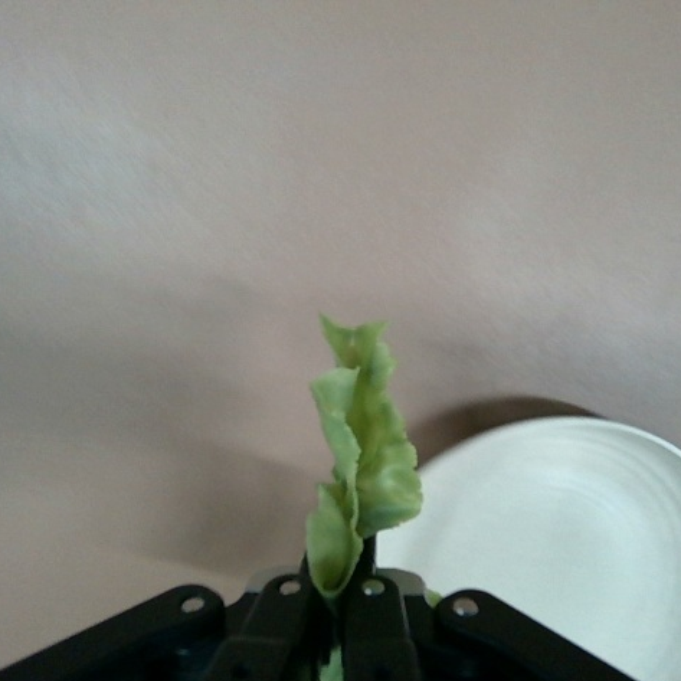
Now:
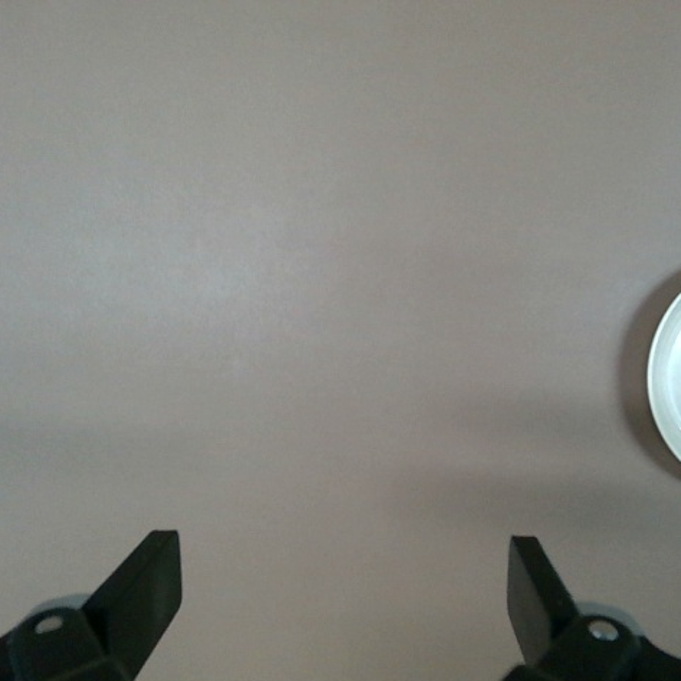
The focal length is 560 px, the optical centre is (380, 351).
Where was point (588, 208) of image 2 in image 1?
[312, 260]
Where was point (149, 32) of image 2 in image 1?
out of view
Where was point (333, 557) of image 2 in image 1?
out of view
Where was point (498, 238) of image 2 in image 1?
[128, 281]
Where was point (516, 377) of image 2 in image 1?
[126, 537]
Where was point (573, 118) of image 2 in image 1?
[317, 79]
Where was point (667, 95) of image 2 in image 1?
[503, 80]
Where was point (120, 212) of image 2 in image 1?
out of view
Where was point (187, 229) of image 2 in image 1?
out of view
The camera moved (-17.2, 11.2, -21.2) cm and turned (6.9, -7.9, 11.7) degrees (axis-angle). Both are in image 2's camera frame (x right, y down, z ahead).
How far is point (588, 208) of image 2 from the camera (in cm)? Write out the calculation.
In image 1: (312, 260)
Lens distortion: small
Without the rotation = (312, 260) rotated by (-6.9, 7.9, -11.7) degrees = (380, 336)
Parallax in x = 380 - 588 = -208 px
Pixels from centre = 380 - 380 = 0 px
Depth = (focal length × move right - pixels from centre × move ahead) / parallax = (560 × (-17.2) - 0 × (-21.2)) / (-208) = (-9632 - 0) / (-208) = -9632 / (-208) = 46.3 cm
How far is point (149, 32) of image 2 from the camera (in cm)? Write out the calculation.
In image 1: out of view, so can't triangulate
Depth by eye ≈ 45.5 cm
